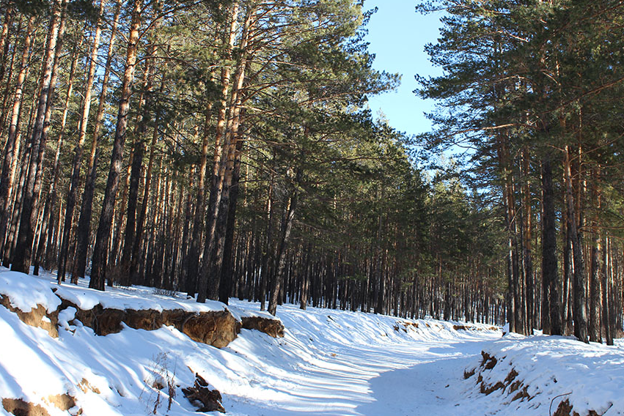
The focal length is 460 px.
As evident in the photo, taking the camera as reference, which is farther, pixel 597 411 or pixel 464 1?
pixel 464 1

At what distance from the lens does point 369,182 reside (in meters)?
18.7

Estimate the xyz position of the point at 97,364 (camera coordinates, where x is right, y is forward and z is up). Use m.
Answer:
(-3.14, 6.81, -2.30)

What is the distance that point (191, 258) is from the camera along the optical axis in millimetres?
17569

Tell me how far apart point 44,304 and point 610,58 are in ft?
38.1

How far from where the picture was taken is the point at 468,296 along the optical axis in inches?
2277

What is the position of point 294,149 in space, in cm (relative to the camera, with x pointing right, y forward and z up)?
(-60, 1565, 202)

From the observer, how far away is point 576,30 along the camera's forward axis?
912cm

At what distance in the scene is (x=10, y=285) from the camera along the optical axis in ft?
20.9

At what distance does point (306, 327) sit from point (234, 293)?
14902 millimetres

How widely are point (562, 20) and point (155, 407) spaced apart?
9995 millimetres

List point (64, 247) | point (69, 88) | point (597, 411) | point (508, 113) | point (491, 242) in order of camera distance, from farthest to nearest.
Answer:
point (491, 242), point (69, 88), point (64, 247), point (508, 113), point (597, 411)

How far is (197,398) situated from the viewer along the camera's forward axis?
761 centimetres

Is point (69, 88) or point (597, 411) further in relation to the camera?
point (69, 88)

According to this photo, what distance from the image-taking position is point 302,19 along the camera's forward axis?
1407 cm

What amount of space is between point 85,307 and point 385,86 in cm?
1063

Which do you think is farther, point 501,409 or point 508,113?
point 508,113

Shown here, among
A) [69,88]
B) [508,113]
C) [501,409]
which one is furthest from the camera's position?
[69,88]

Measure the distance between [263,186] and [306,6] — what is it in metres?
9.10

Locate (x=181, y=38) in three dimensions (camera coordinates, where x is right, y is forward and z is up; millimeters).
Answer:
(-4132, 14502, 5380)

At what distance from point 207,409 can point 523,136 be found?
11.3 m

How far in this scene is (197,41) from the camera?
45.8 feet

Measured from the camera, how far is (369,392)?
10300 millimetres
